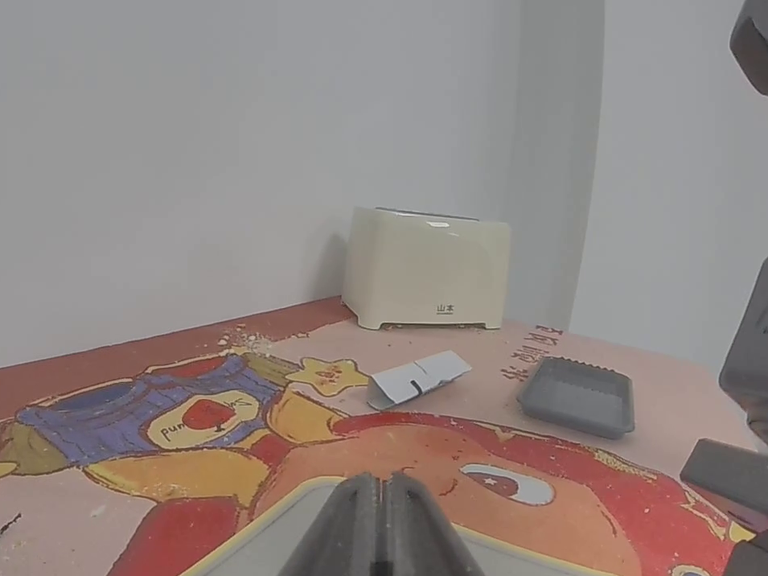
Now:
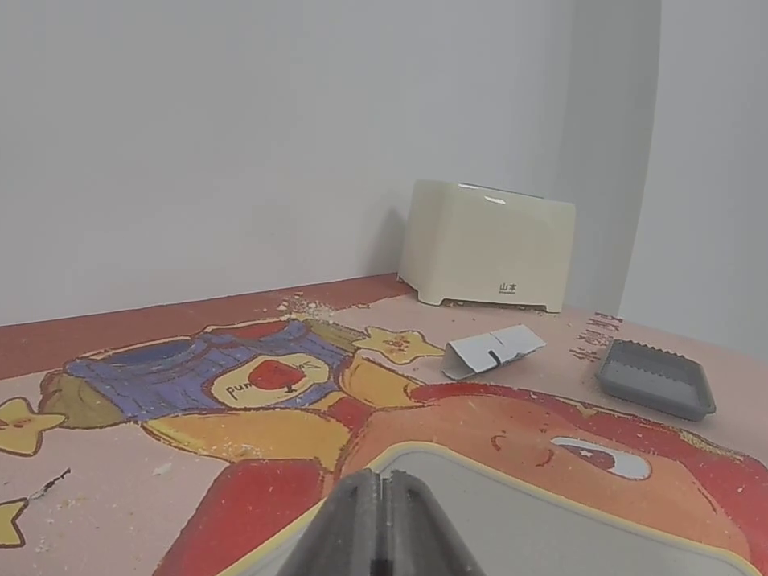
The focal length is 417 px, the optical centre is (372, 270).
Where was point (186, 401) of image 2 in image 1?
[124, 445]
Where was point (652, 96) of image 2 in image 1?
[597, 105]
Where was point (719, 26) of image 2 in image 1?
[662, 34]
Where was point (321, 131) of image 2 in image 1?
[256, 167]
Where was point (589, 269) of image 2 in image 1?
[542, 276]
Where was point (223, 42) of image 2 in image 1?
[153, 90]
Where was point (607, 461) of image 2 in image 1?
[510, 488]
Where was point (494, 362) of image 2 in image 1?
[415, 391]
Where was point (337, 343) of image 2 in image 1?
[270, 378]
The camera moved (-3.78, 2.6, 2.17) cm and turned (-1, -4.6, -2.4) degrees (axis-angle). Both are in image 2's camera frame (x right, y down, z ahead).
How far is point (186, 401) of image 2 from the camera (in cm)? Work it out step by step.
Same point in image 1: (124, 445)
Lens distortion: too large to triangulate
Estimated depth ~ 23.4 cm
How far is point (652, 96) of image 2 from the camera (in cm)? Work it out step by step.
Same point in image 1: (597, 105)
Lens distortion: too large to triangulate
Estimated depth ~ 110.2 cm
